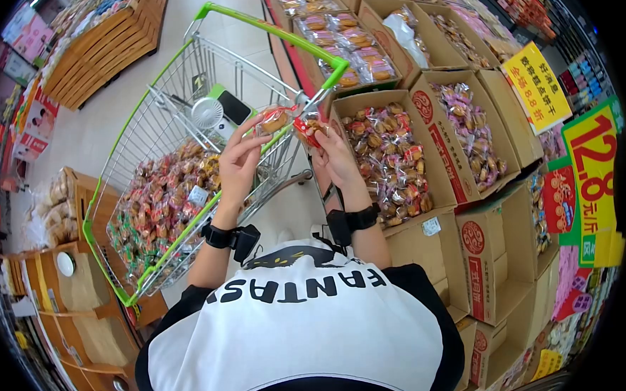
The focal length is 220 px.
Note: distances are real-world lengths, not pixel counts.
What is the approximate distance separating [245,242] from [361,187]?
0.222 meters

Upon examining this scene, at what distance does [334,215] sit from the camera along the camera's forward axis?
0.388m

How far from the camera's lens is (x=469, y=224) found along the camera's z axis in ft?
1.679

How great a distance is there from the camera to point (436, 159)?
0.585 metres

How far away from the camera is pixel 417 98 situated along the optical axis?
1.849 ft

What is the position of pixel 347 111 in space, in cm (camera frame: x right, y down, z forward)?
(11.3, -26.4, 64.5)

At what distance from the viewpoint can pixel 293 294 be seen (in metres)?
0.232

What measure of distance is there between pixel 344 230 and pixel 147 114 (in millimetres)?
762

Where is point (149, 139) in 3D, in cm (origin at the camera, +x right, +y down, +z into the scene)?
(-63.3, -21.0, 65.2)

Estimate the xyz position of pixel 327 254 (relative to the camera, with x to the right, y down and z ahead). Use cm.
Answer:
(2.5, 10.4, 37.3)

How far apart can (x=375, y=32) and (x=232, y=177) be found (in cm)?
71.2

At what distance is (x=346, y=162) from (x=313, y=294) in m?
0.229

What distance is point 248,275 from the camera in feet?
0.844

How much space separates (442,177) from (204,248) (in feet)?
2.124

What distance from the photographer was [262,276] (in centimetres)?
25.6

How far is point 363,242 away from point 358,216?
5.0 cm

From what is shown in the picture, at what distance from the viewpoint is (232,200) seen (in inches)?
12.51

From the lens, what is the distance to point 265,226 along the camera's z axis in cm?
128.2
